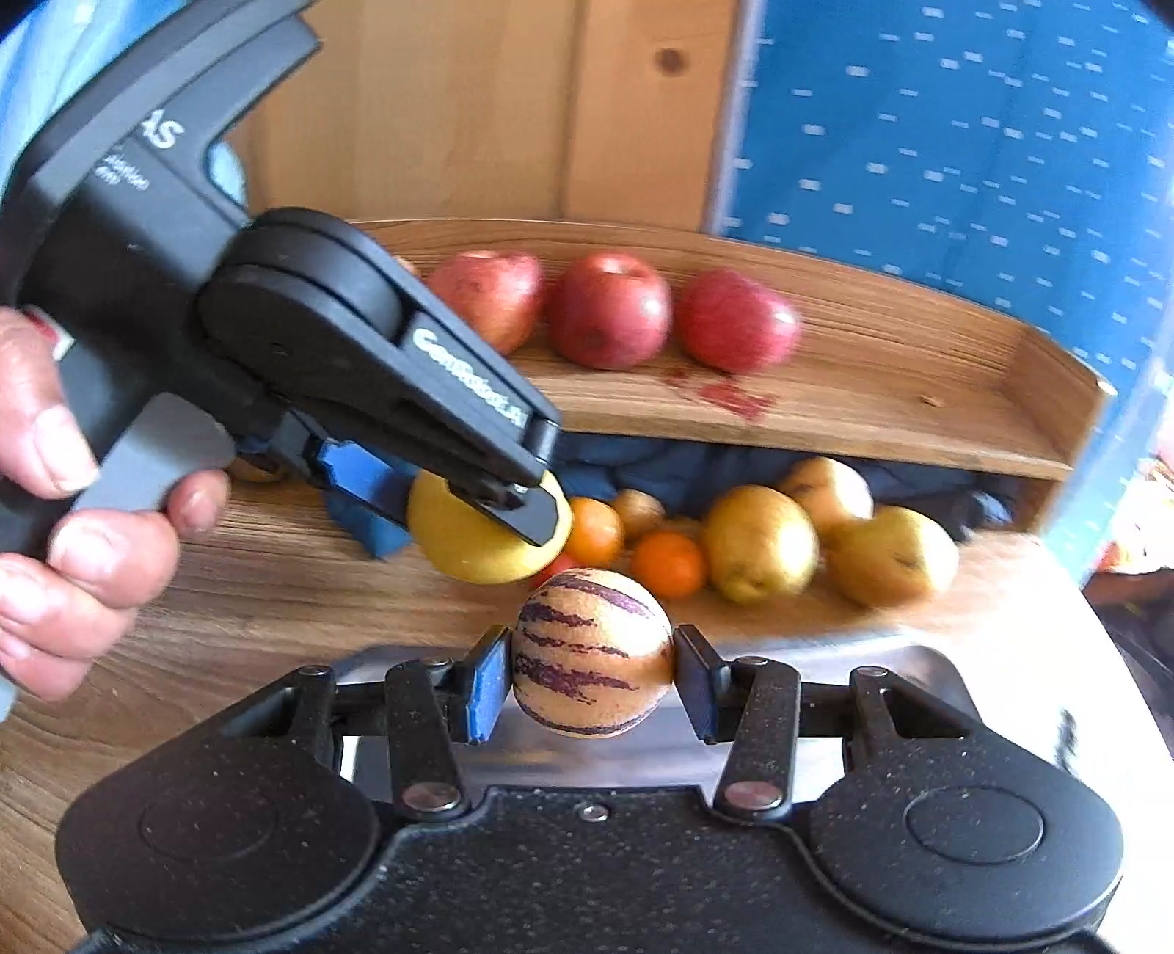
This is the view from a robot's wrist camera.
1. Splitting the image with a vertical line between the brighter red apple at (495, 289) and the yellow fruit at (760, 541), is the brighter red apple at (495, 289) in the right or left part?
Left.
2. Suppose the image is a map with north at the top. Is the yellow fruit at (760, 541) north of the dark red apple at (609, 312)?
No.
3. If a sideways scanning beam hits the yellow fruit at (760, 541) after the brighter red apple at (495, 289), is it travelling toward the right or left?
Right.
